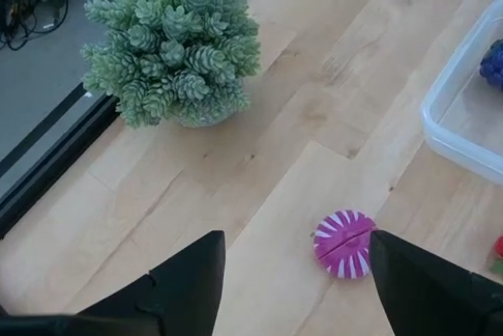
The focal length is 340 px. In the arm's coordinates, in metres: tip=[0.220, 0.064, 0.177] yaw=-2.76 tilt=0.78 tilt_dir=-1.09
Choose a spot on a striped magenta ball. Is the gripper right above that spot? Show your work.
Striped magenta ball: pixel (344, 244)
Where the gripper would land: (305, 304)
Offset right in the image ≈ 0.031 m
Offset up in the image ≈ 0.040 m
Image right, in the arm's axes = (cos(yaw), sin(yaw)) = (cos(-2.76), sin(-2.76)) = (-0.928, -0.372)
Image up, in the arm's axes = (-sin(yaw), cos(yaw)) = (0.372, -0.928)
Move = offset right × image right + offset up × image up = 0.031 × (-0.928, -0.372) + 0.040 × (0.372, -0.928) = (-0.014, -0.049) m
Goal = tip + move = (0.220, 0.064) + (-0.014, -0.049) = (0.206, 0.015) m
Length of the move = √((-0.014)² + (-0.049)²) = 0.051 m
Lined up (within 0.02 m)? 0.051 ≥ 0.02, so no
